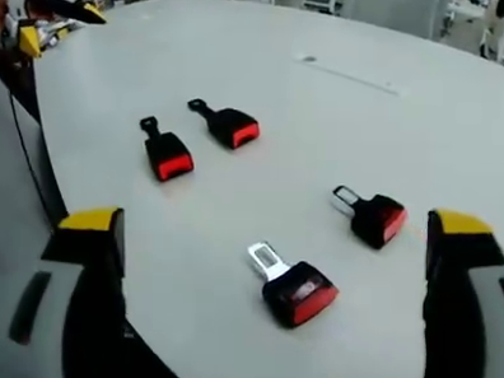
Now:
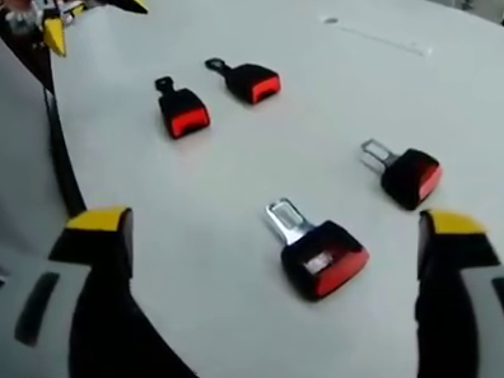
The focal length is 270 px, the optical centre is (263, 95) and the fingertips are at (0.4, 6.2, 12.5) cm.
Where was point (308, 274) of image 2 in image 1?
[285, 307]
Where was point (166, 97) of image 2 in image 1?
[151, 140]
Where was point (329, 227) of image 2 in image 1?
[302, 266]
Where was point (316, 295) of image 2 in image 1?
[292, 324]
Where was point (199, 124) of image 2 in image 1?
[183, 169]
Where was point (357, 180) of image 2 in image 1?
[328, 223]
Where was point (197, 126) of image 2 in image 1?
[182, 171]
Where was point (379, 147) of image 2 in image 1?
[349, 192]
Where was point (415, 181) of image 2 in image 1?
[381, 224]
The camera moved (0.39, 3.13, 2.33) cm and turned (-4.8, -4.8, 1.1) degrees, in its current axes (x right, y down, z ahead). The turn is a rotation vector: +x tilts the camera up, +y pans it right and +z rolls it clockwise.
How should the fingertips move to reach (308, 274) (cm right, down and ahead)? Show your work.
In image 1: (285, 307)
Lens distortion: too large to triangulate
Estimated depth ≈ 14.1 cm
Right of the camera ≈ 2.8 cm
Down from the camera ≈ 11.3 cm
From the fingertips = (right, down, depth) − fingertips = (2.8, 11.3, 14.1) − (0.4, 6.2, 12.5) = (2.4, 5.1, 1.6) cm
If I closed now, would that point be between the fingertips? no
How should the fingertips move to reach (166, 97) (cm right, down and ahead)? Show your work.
In image 1: (151, 140)
Lens distortion: too large to triangulate
Estimated depth ≈ 32.4 cm
Right of the camera ≈ -12.3 cm
Down from the camera ≈ 0.3 cm
From the fingertips = (right, down, depth) − fingertips = (-12.3, 0.3, 32.4) − (0.4, 6.2, 12.5) = (-12.7, -5.9, 19.9) cm
If I closed now, would that point be between the fingertips? no
